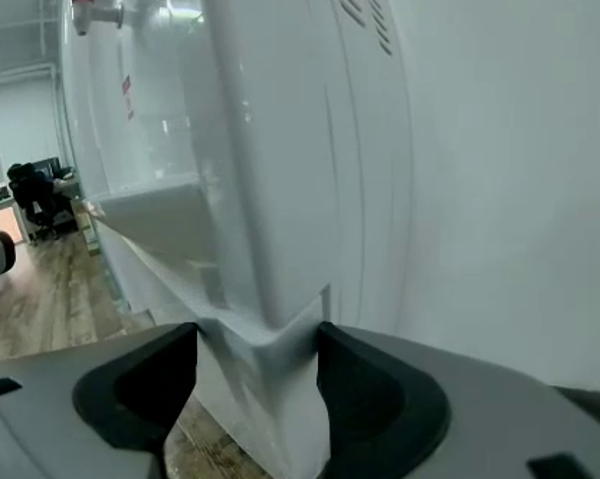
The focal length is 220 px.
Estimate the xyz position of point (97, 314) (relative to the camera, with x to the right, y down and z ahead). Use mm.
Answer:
(-787, 327, 622)

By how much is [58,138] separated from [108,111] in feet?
14.72

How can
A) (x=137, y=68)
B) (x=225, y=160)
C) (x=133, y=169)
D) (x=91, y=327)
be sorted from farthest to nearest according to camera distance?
(x=91, y=327) > (x=133, y=169) > (x=137, y=68) > (x=225, y=160)

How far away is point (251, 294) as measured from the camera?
0.07m

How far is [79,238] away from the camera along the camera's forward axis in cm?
169.9

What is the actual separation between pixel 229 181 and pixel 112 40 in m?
0.28

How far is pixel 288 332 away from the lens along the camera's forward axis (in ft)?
0.26

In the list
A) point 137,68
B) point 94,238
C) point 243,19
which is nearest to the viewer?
point 243,19

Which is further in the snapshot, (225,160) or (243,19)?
(225,160)

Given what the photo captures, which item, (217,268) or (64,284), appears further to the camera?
(64,284)

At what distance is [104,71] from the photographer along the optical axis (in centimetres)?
14.9

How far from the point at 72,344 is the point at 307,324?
91.0 centimetres

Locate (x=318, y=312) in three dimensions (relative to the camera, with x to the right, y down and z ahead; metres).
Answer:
(0.008, 0.031, 0.092)

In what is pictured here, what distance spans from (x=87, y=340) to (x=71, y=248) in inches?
69.21

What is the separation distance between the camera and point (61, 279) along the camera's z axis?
86.6 centimetres

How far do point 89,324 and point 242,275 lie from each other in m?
0.96

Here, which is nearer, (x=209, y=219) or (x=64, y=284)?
(x=209, y=219)

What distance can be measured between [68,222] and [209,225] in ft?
12.97

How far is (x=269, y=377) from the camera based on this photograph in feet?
0.26

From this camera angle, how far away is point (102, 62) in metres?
0.14

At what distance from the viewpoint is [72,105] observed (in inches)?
13.87

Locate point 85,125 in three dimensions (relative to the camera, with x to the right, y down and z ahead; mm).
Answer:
(-627, -337, 401)

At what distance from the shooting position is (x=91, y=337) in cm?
51.0
